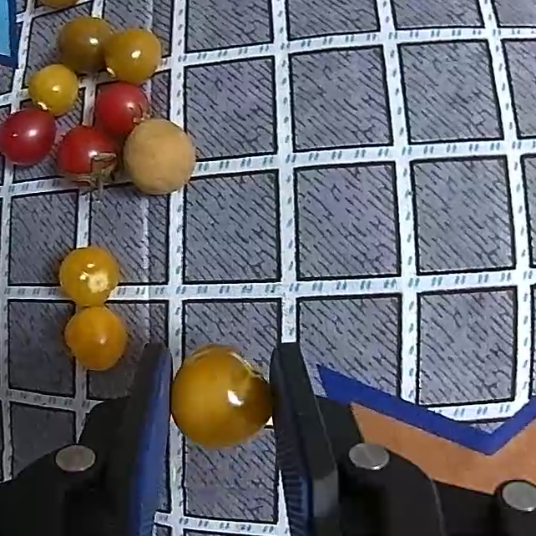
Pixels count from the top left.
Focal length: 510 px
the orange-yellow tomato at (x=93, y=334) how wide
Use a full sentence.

The breadth of the orange-yellow tomato at (x=93, y=334) is about 2.2 centimeters.

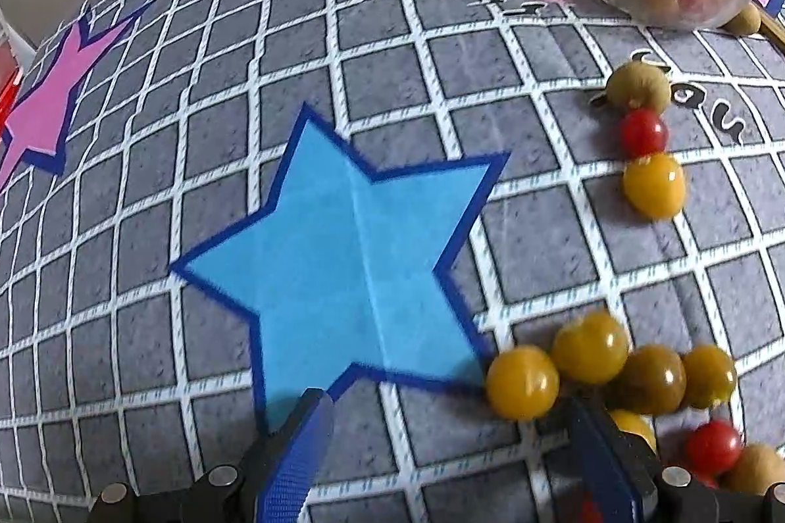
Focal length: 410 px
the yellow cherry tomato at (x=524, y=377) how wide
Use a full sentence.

The breadth of the yellow cherry tomato at (x=524, y=377) is about 2.1 centimeters.

